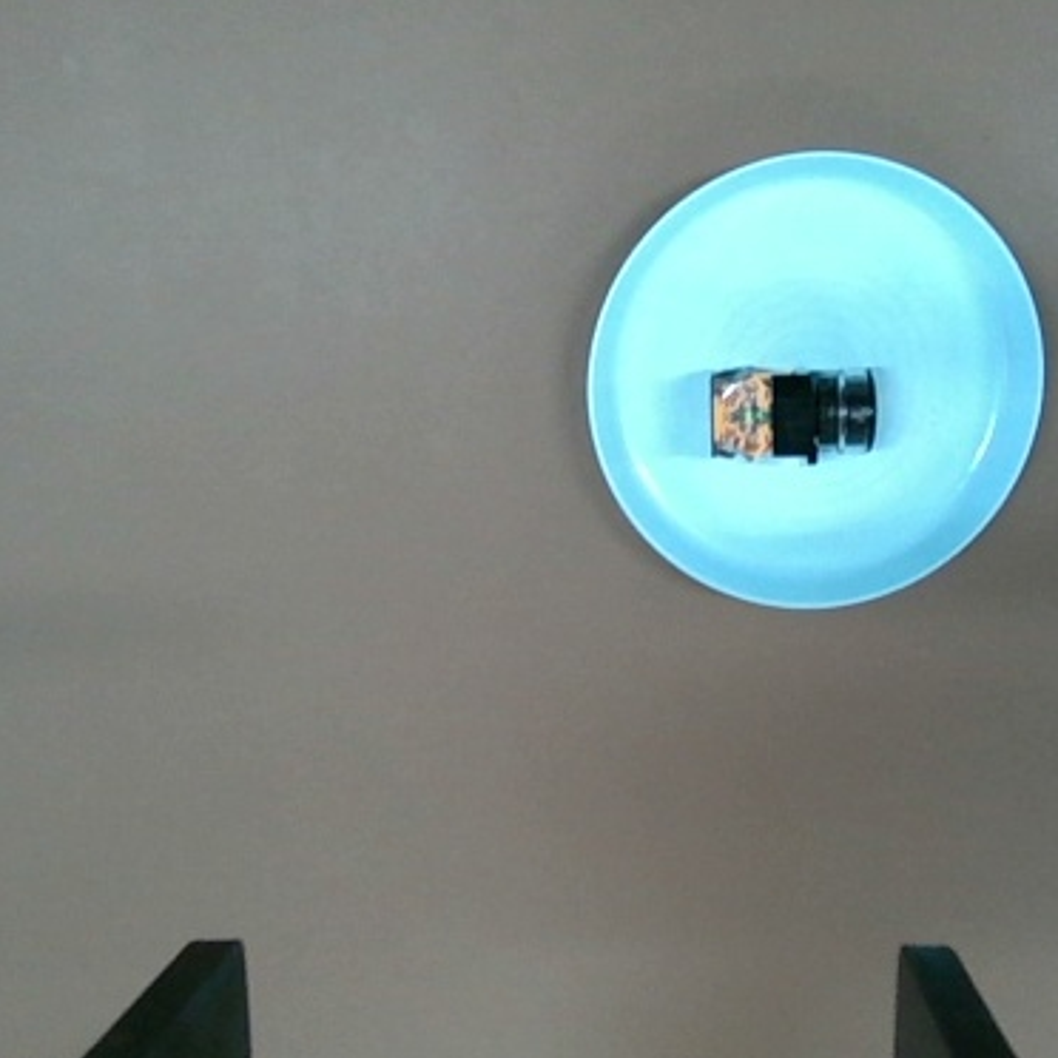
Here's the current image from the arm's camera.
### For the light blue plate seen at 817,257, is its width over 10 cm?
Yes

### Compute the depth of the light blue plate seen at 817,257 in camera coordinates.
449 mm

